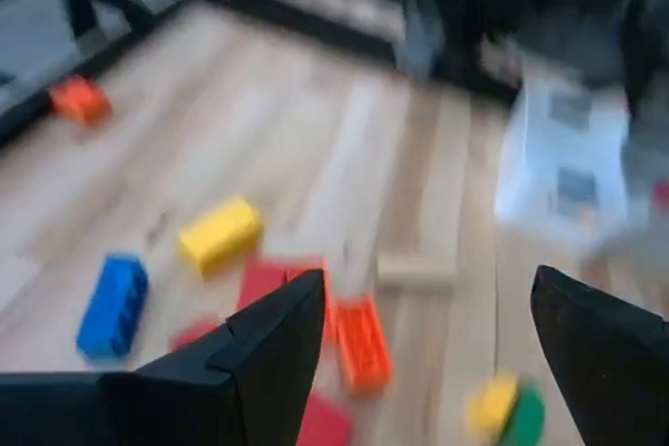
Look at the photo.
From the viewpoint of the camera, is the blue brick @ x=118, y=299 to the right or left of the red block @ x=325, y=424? Left
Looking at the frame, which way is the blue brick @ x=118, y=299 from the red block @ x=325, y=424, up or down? Up
